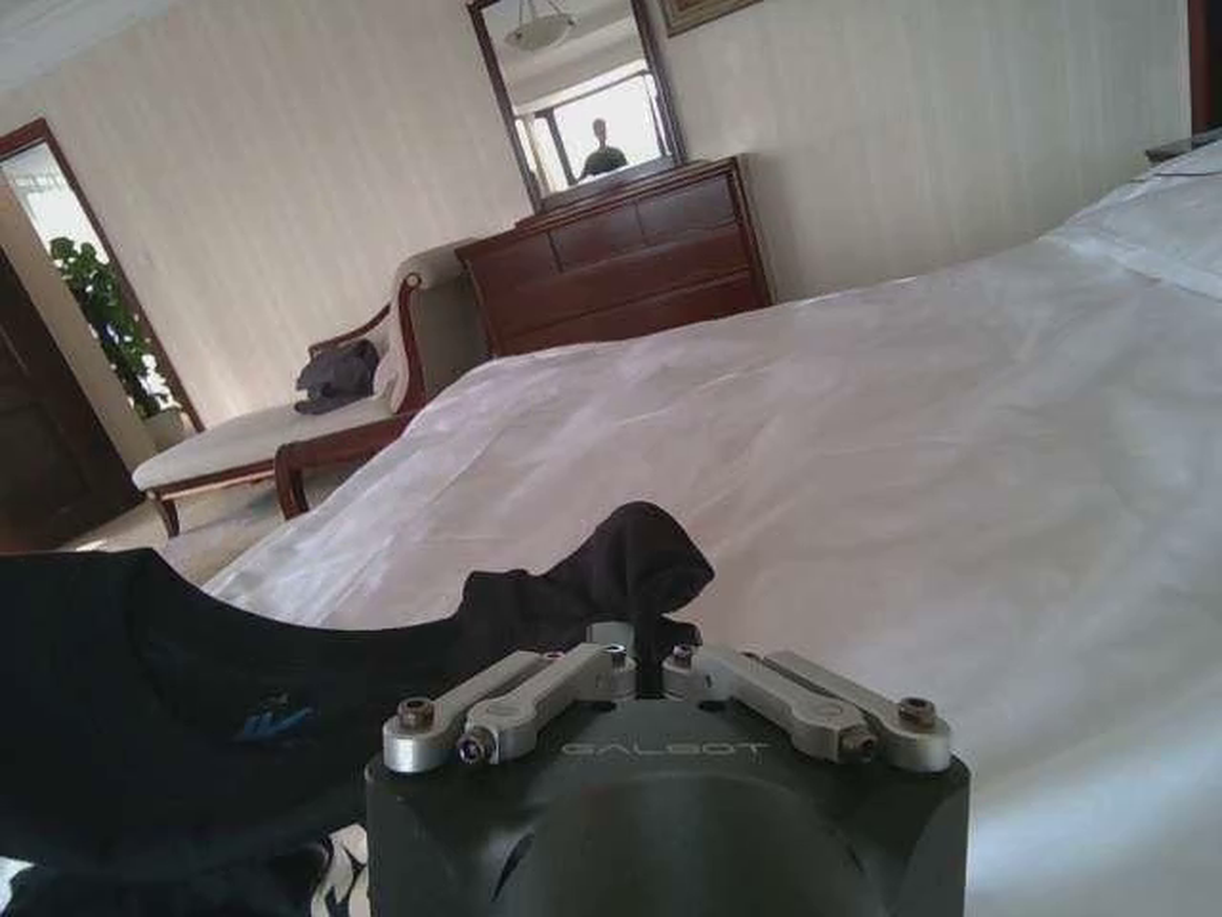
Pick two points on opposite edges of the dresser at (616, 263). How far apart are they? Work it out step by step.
Actual span ≈ 113.4 cm
Edges: (477, 298), (753, 229)
Span in pixels = √((753 - 477)² + (298 - 229)²) = 284 px
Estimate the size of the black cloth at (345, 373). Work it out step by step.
Actual span ≈ 38.1 cm
Edges: (298, 389), (376, 363)
Span in pixels = √((376 - 298)² + (389 - 363)²) = 82 px
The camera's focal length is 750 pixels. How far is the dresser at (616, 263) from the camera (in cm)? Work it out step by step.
Distance = focal length × actual span / span in pixels = 750 × 113.4 / 284 = 299.5 cm
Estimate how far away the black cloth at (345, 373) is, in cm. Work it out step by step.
Distance = focal length × actual span / span in pixels = 750 × 38.1 / 82 = 348.5 cm
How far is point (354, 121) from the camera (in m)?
3.398
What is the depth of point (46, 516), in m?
4.166
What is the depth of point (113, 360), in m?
4.743
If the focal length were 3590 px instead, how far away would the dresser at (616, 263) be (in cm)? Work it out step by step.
Distance = focal length × actual span / span in pixels = 3590 × 113.4 / 284 = 1433.5 cm
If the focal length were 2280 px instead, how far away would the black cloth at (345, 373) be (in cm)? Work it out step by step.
Distance = focal length × actual span / span in pixels = 2280 × 38.1 / 82 = 1059.4 cm
